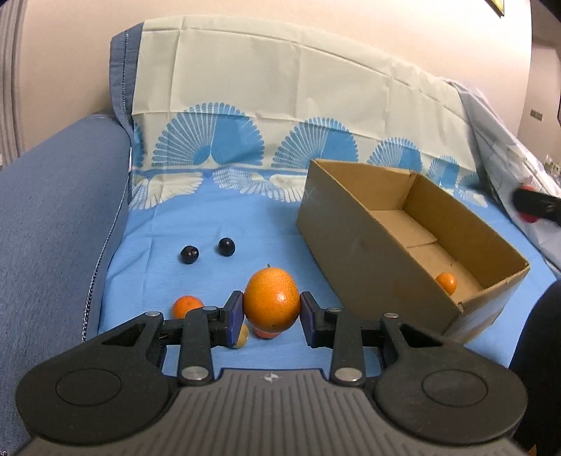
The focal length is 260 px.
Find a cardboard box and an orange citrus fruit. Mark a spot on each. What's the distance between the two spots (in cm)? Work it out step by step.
Cardboard box: at (380, 232), depth ≈ 27.9 cm
Orange citrus fruit: at (271, 298), depth ≈ 13.7 cm
Difference in the image plane ≈ 12.8 cm
Depth difference = 27.9 - 13.7 = 14.2 cm
Total distance = √(difference in the image plane² + depth difference²) = √(12.8² + 14.2²) = 19.1 cm
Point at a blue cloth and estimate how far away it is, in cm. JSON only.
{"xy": [63, 209], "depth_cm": 20.9}
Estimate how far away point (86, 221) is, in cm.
25.2
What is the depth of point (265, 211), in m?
0.519
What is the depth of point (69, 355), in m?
0.054
